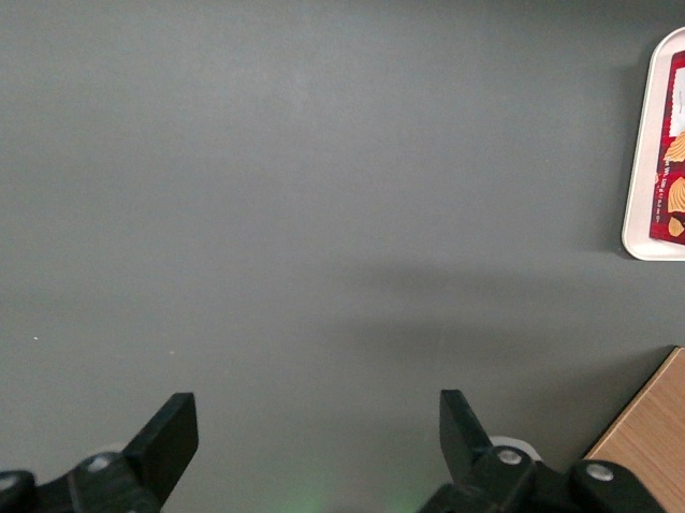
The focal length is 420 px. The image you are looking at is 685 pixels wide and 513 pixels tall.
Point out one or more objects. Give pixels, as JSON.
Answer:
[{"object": "box", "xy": [675, 160]}]

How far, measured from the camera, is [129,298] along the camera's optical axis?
588mm

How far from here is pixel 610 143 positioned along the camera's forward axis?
1.636ft

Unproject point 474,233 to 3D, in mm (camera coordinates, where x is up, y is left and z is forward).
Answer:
(30, -169, 534)

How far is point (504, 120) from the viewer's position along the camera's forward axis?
50.1 centimetres

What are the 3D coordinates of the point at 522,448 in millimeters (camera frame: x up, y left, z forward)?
(-281, -264, 601)

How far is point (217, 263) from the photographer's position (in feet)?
1.863

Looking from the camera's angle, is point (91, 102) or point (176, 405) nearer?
point (176, 405)

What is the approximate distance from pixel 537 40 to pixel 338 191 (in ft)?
0.949

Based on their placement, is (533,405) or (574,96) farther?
(533,405)

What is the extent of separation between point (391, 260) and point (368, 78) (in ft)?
0.742

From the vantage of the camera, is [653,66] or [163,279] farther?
[163,279]

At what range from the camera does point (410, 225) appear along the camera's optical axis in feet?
1.764

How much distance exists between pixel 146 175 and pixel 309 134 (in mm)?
222

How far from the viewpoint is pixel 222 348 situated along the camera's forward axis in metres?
0.597

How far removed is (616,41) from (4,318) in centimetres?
88.4

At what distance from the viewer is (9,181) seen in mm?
560

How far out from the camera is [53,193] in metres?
0.560
